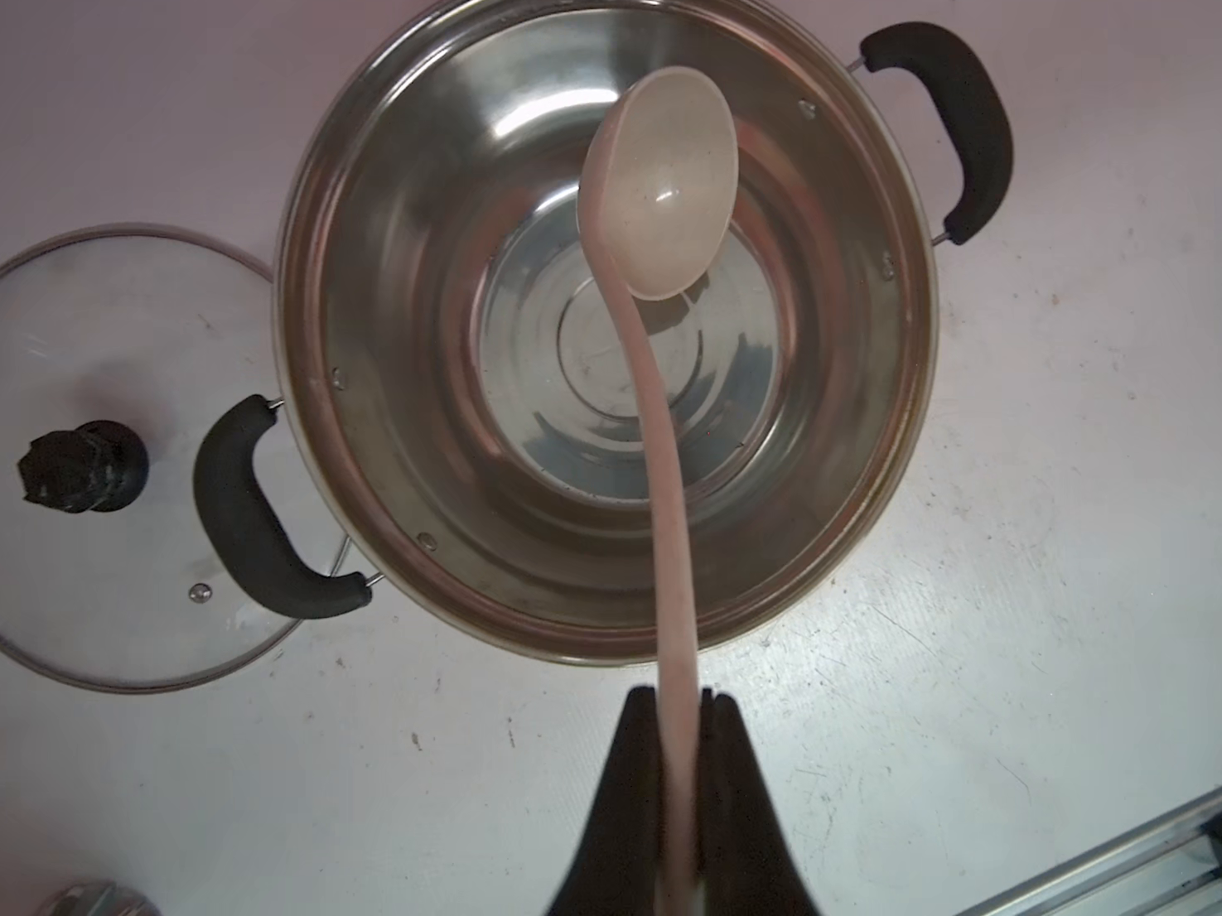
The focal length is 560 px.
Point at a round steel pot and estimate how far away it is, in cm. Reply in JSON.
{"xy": [454, 379], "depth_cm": 30.5}
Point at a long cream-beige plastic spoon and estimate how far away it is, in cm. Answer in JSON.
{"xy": [659, 182], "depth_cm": 24.5}
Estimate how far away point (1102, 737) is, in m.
0.363
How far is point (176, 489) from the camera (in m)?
0.321
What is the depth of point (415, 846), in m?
0.338
